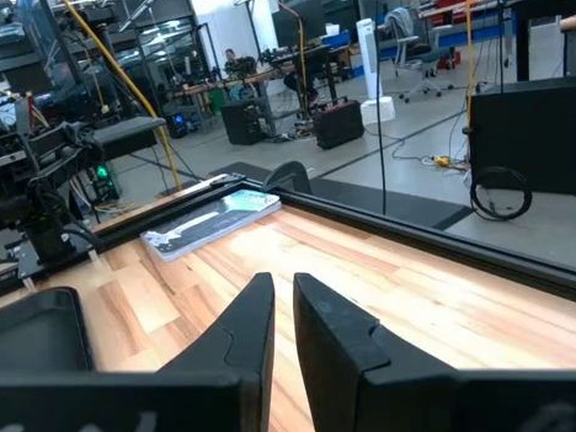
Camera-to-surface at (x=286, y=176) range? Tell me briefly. Around 73 cm.
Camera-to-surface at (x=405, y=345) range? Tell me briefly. Around 7 cm.
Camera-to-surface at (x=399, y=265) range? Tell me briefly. Around 45 cm.
